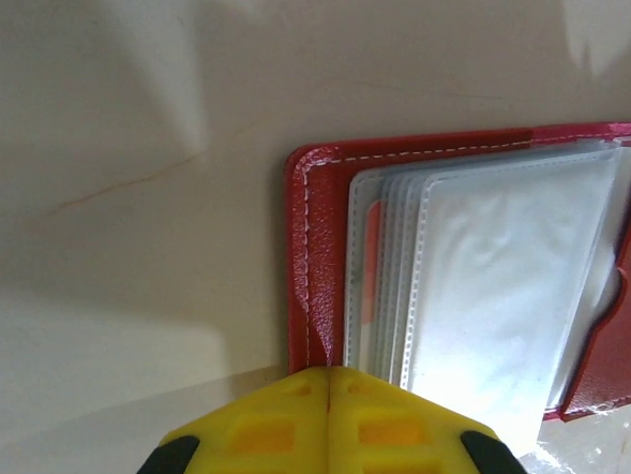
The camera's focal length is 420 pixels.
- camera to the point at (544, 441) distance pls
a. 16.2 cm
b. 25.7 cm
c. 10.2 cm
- a.
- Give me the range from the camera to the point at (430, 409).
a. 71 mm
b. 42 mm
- a.
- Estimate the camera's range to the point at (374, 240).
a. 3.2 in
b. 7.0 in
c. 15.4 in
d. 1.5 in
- a.
